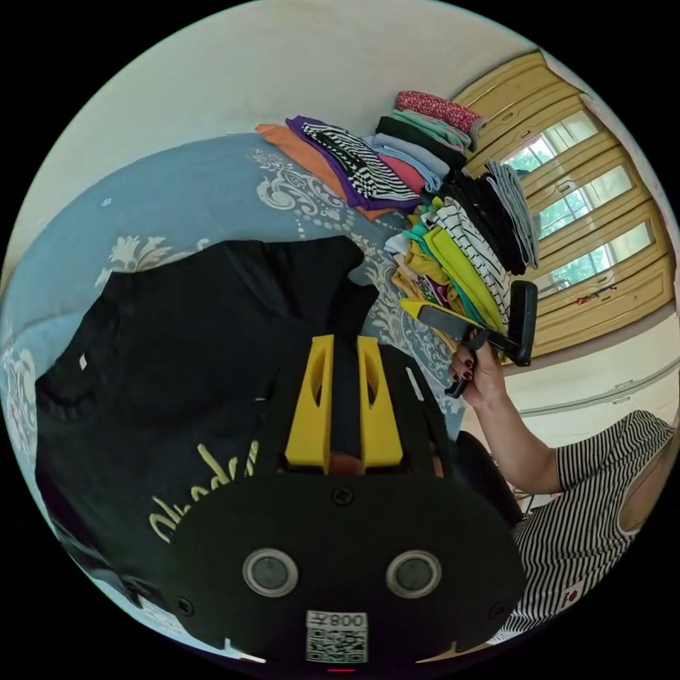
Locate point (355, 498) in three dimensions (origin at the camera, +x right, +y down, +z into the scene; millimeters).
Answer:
(4, 43, 46)

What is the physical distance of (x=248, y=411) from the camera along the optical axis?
0.853 feet

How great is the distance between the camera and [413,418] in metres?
0.074

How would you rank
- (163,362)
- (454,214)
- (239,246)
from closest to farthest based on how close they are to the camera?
(163,362)
(239,246)
(454,214)

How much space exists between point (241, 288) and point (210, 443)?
24.1 cm

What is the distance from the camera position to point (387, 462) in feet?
0.199

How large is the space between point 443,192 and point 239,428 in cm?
111.7

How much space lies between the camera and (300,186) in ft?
1.413

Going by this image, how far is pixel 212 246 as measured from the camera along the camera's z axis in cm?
27.3

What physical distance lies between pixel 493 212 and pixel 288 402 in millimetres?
1000

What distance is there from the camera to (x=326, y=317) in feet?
1.120

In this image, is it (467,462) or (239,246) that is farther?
(467,462)

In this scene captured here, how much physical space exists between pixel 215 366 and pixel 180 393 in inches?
2.62

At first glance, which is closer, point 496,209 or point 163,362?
point 163,362

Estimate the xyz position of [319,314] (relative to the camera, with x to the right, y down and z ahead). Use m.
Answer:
(-0.039, -0.052, 0.338)

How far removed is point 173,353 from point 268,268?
0.671ft

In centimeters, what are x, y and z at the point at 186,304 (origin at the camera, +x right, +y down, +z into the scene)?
(-23.6, -6.3, 24.4)

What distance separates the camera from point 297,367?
0.313ft

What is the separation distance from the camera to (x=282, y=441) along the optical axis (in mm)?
65

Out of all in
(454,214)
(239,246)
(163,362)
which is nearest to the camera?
(163,362)

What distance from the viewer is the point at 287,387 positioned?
85mm

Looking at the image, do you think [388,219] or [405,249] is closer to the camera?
[405,249]

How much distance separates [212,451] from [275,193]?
54.4cm
